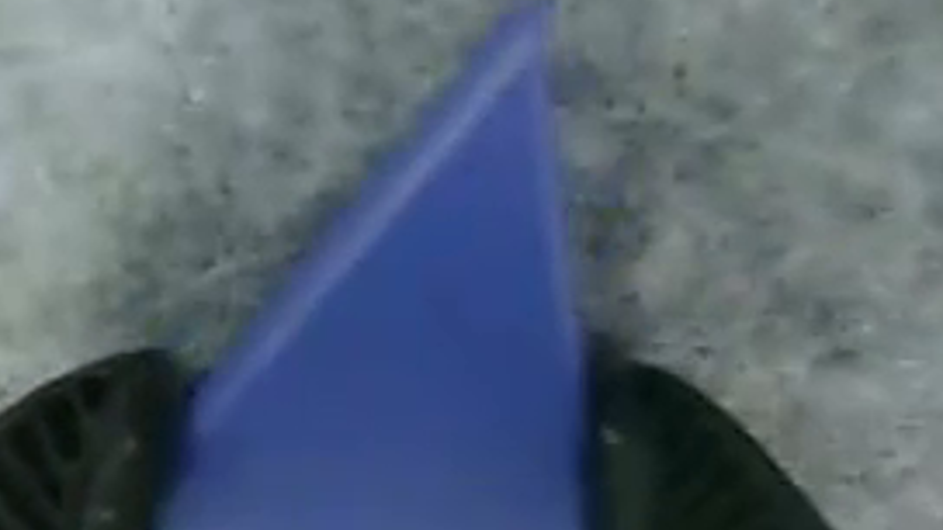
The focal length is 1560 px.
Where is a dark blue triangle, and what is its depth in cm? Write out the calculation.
Pixel: (428, 396)
Endpoints: (181, 428), (586, 400)
Apparent size = sqrt((586 - 181)^2 + (428 - 400)^2) = 406 px
True size ≈ 2.9 cm
Depth = focal length * true size / apparent size = 1560 * 2.9 / 406 = 11.1 cm
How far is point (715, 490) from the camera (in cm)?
10.5
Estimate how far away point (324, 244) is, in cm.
11.2
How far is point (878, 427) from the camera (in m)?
0.123
